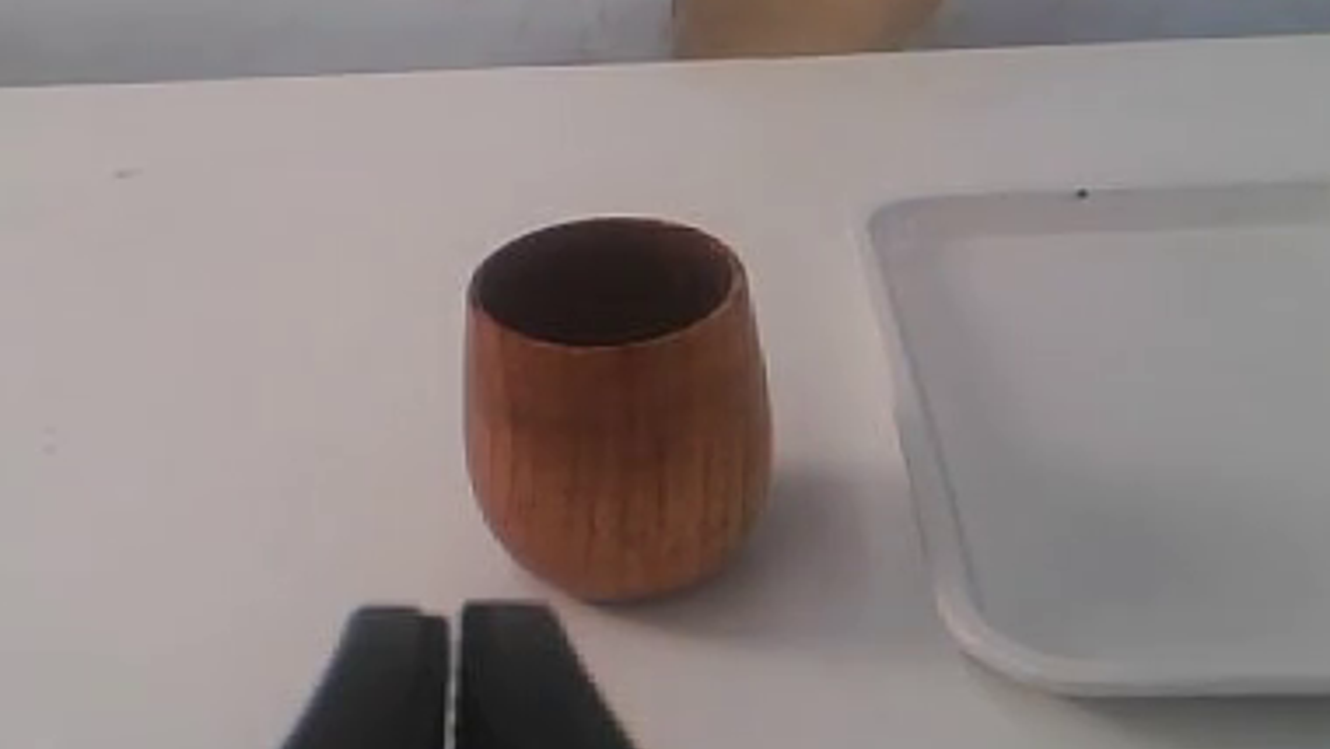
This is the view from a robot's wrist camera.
(1) Distance of the wooden cup near [617, 407] relative to the tray near [1216, 428], in centimeters? Roughly is fine. Reply in plain English.
Solution: The wooden cup near [617, 407] lies at a distance from the tray near [1216, 428] of about 18 cm.
(2) Tell which is farther away: the wooden cup near [617, 407] or the tray near [1216, 428]. Reply in plain English.
Solution: Between the wooden cup near [617, 407] and the tray near [1216, 428], the object deeper in the scene is the tray.
(3) How wide does the hand have to open to take the wooden cup near [617, 407], in centimeters? Roughly is fine. Reply in plain English.
Solution: To grasp the wooden cup near [617, 407], the gripper must open about 7 cm.
